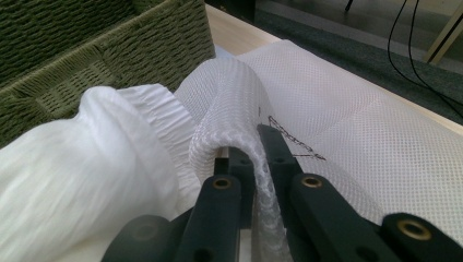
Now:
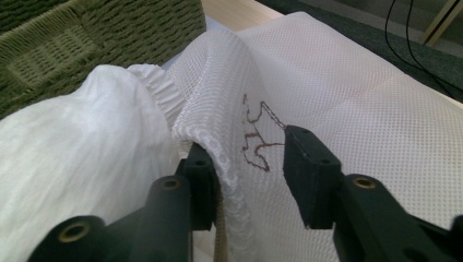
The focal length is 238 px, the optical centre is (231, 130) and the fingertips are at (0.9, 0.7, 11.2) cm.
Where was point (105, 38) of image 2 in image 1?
[123, 70]
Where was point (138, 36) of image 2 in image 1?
[152, 67]
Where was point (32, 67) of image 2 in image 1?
[56, 98]
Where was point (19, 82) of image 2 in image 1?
[45, 112]
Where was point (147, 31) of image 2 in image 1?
[161, 62]
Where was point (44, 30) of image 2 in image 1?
[70, 66]
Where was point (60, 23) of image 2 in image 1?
[85, 59]
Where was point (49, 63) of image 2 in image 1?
[72, 95]
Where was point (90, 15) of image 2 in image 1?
[111, 51]
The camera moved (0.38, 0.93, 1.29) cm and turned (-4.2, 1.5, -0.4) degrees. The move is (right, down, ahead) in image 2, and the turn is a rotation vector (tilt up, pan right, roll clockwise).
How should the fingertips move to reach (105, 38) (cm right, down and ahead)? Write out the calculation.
Match in image 1: (123, 70)
Lens distortion: small, but the parallax is too slight for a reliable depth
Depth by eye ≈ 26.6 cm
Right of the camera ≈ -14.2 cm
Down from the camera ≈ -10.4 cm
From the fingertips = (right, down, depth) − fingertips = (-14.2, -10.4, 26.6) − (0.9, 0.7, 11.2) = (-15.1, -11.1, 15.4) cm
Between the fingers? no
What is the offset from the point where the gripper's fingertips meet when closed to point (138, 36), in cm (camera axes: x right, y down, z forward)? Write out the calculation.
Match in image 1: (152, 67)
Lens distortion: small
Corrected for the turn = (152, 67) rotated by (4.2, -1.5, 0.4) degrees = (144, 47)
Disparity in y = 47 − 36 = 11 px
Pixels from centre = 47 − 130 = -83 px
Depth = (focal length × move down − pixels from centre × move ahead) / disparity = (238 × 0.93 − (-83) × 1.29) / 11 = (221.34 − (-107.07)) / 11 = 328.41 / 11 = 29.9 cm
Right of the camera = (x − centre x) × depth / focal length = (138 − 231) × 29.9 / 238 = -11.7 cm
Down from the camera = (y − centre y) × depth / focal length = (36 − 130) × 29.9 / 238 = -11.8 cm
From the fingertips = (right, down, depth) − fingertips = (-11.7, -11.8, 29.9) − (0.9, 0.7, 11.2) = (-12.6, -12.5, 18.7) cm
Between the fingers? no
